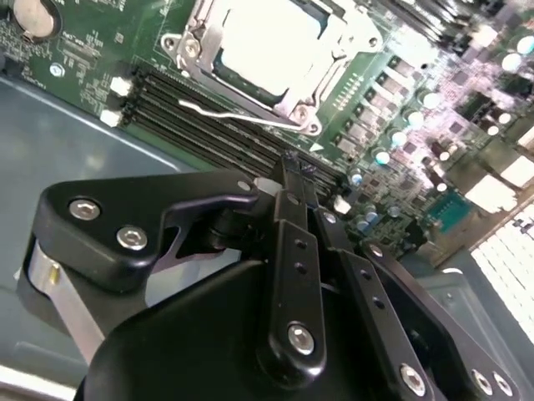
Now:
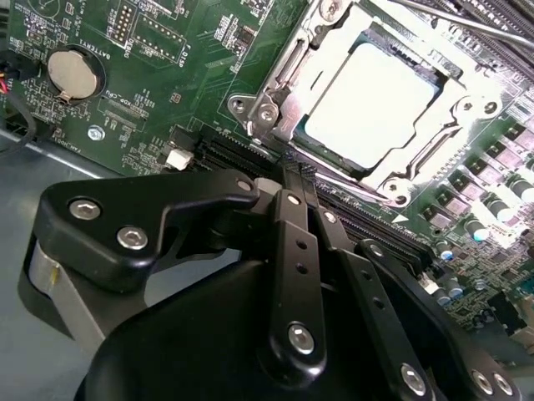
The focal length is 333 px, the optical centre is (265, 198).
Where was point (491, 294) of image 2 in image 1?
[407, 222]
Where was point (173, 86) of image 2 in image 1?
[116, 27]
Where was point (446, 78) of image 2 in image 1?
[329, 14]
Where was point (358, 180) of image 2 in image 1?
[272, 108]
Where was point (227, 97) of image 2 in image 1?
[160, 36]
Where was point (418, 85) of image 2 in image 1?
[307, 21]
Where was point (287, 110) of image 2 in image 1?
[205, 44]
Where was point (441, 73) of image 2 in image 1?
[325, 11]
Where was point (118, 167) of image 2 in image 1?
[78, 101]
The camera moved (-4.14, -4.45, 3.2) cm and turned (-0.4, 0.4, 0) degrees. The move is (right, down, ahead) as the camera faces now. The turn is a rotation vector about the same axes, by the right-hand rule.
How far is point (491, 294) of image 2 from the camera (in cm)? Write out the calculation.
Match in image 1: (407, 222)
Lens distortion: small
With the camera's turn undone = (407, 222) rotated by (0.4, -0.4, 0) degrees = (404, 220)
Shift in x = 404 − 491 = -87 px
Pixels from centre = 404 − 265 = 139 px
Depth = (focal length × move right − pixels from centre × move ahead) / shift = (333 × (-4.14) − 139 × 3.2) / (-87) = (-1378.62 − 444.8) / (-87) = -1823.42 / (-87) = 21.0 cm
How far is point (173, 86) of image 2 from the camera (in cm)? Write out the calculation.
Match in image 1: (116, 27)
Lens distortion: small
With the camera's turn undone = (116, 27) rotated by (0.4, -0.4, 0) degrees = (113, 24)
Shift in y = 24 − 86 = -62 px
Pixels from centre = 24 − 198 = -174 px
Depth = (focal length × move down − pixels from centre × move ahead) / shift = (333 × (-4.45) − (-174) × 3.2) / (-62) = (-1481.85 − (-556.8)) / (-62) = -925.05 / (-62) = 14.9 cm
